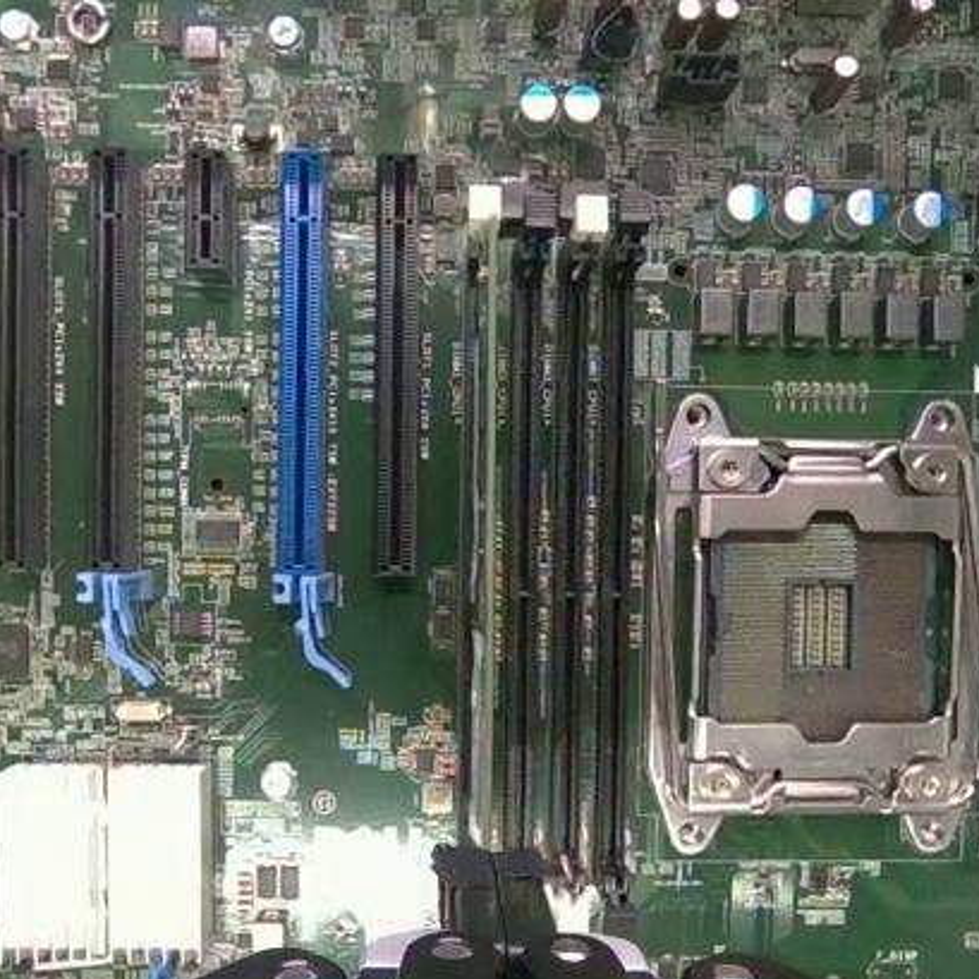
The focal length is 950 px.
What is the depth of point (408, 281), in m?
0.21
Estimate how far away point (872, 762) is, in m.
0.21
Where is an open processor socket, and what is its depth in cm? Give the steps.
Location: (819, 611)
Endpoints: (828, 811), (831, 443)
Apparent size = sqrt((831 - 828)^2 + (811 - 443)^2) = 368 px
Real size: about 8.3 cm
Depth = focal length * real size / apparent size = 950 * 8.3 / 368 = 21.4 cm
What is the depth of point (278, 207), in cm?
20.9
